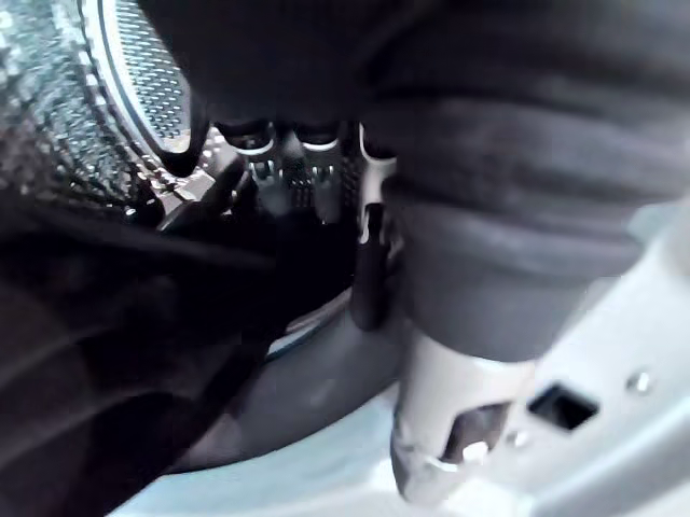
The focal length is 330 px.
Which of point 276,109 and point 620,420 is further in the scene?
point 620,420

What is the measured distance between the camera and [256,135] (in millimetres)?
122

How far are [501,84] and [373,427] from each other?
10.8 centimetres

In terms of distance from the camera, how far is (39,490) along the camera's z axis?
6.5 centimetres

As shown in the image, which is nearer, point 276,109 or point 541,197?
point 541,197

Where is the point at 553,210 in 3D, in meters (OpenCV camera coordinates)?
(0.026, -0.008, 0.042)

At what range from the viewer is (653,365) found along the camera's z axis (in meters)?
0.086

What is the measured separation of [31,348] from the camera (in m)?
0.067

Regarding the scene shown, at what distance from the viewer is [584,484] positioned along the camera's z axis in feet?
0.287

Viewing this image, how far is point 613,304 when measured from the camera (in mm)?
80

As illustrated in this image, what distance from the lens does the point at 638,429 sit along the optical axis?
0.095 metres

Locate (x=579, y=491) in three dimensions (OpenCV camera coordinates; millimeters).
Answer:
(69, 68, 98)

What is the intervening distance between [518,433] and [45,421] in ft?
0.357

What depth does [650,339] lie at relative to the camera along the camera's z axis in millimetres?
83

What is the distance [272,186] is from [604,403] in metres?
0.138

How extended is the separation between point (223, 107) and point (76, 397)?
0.071 m

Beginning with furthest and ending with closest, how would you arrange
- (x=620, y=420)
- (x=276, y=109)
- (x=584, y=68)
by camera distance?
(x=620, y=420), (x=276, y=109), (x=584, y=68)

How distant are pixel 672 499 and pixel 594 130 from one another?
0.110m

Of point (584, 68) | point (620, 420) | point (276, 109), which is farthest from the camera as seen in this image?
point (620, 420)

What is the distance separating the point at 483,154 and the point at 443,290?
0.066 ft

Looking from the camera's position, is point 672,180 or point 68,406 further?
point 68,406

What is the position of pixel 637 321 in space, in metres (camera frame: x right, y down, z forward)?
(0.072, 0.013, 0.081)

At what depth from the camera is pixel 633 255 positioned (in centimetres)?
4.5
